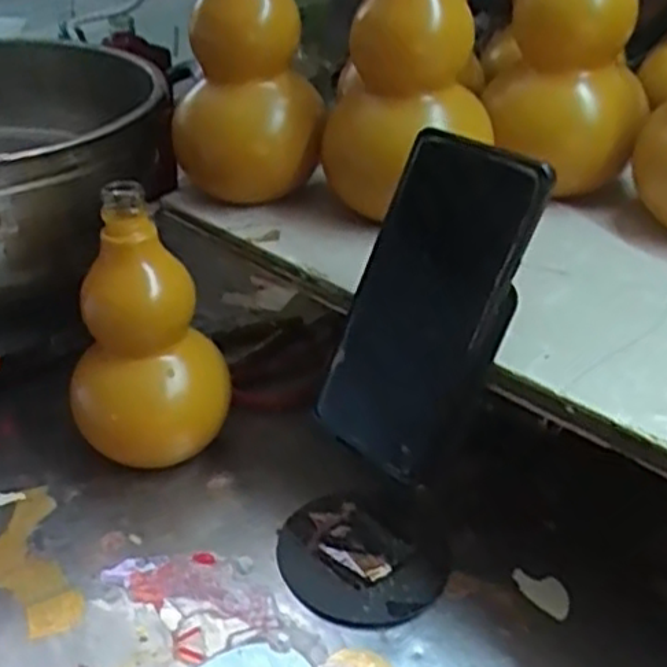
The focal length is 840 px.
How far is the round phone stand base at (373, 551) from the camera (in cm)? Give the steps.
Opposite edges: (275, 557), (449, 557)
Physical size across the view ~ 9.6 cm
Size in pixels = 449 - 275 = 174 px
Distance from the camera = focal length * physical size / size in pixels = 840 * 9.6 / 174 = 46.3 cm
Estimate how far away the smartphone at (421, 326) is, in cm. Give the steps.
Opposite edges: (495, 146), (371, 462)
Physical size across the view ~ 17.0 cm
Size in pixels = sqrt((495 - 371)**2 + (462 - 146)**2) = 339 px
Distance from the camera = focal length * physical size / size in pixels = 840 * 17.0 / 339 = 42.1 cm
